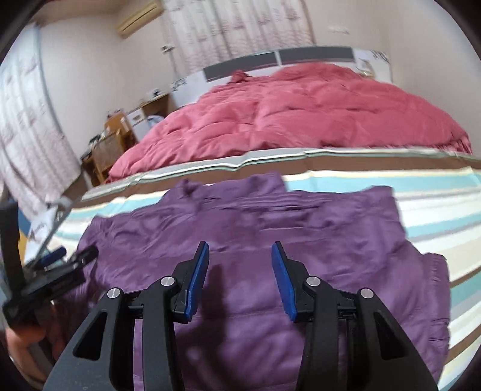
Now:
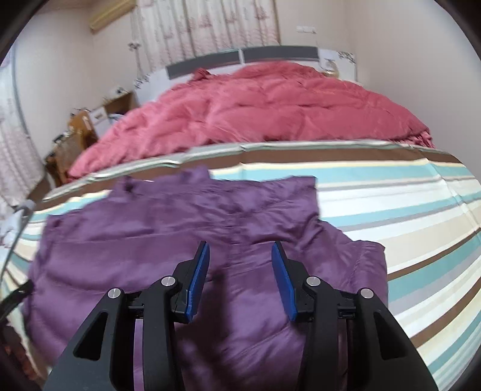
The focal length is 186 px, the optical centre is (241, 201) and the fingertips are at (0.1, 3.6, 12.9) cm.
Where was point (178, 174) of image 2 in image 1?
[245, 180]
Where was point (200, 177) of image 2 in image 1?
[273, 185]
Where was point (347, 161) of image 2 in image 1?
[405, 170]
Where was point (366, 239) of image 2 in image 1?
[433, 251]
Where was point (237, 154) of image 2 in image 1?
[299, 159]
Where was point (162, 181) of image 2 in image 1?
[227, 186]
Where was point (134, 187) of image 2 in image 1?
[193, 192]
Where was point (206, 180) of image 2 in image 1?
[279, 188]
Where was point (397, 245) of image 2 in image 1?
[453, 257]
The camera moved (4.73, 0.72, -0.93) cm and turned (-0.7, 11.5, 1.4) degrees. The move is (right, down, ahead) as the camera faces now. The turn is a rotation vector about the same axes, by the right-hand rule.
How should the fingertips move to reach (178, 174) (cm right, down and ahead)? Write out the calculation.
In image 1: (245, 180)
Lens distortion: too large to triangulate
Depth by eye ≈ 26.5 cm
Right of the camera ≈ -9.4 cm
Down from the camera ≈ -4.0 cm
From the fingertips = (right, down, depth) - fingertips = (-9.4, -4.0, 26.5) - (0.1, 3.6, 12.9) = (-9.5, -7.6, 13.6) cm
Between the fingers? no
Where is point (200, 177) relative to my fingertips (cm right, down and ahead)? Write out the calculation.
In image 1: (273, 185)
Lens distortion: small
With the camera's turn undone = (273, 185) rotated by (0.7, -11.5, -1.4) degrees = (235, 183)
Shift in x = 235 - 200 = 35 px
Pixels from centre = 235 - 241 = -6 px
Depth = (focal length · move right - pixels from centre · move ahead) / shift = (186 · 4.73 - (-6) · (-0.93)) / 35 = (879.78 - 5.58) / 35 = 874.2 / 35 = 25.0 cm
Right of the camera ≈ -5.7 cm
Down from the camera ≈ -3.3 cm
From the fingertips = (right, down, depth) - fingertips = (-5.7, -3.3, 25.0) - (0.1, 3.6, 12.9) = (-5.8, -6.9, 12.1) cm
Between the fingers? no
